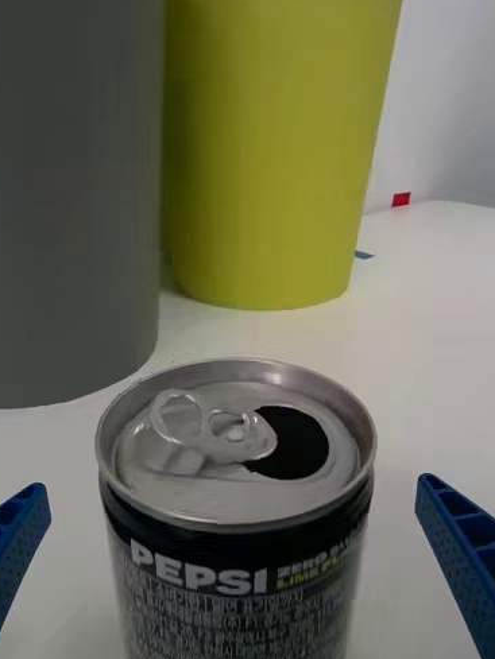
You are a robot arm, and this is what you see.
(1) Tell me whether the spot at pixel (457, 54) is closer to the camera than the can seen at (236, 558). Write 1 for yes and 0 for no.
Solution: 0
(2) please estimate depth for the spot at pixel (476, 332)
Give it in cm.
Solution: Roughly 38 cm
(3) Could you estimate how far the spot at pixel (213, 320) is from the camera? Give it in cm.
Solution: Roughly 40 cm
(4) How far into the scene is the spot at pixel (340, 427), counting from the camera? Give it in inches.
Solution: Roughly 4 in
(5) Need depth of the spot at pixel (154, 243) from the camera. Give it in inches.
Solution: Roughly 13 in
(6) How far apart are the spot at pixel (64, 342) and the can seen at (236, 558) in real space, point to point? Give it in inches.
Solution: Roughly 9 in
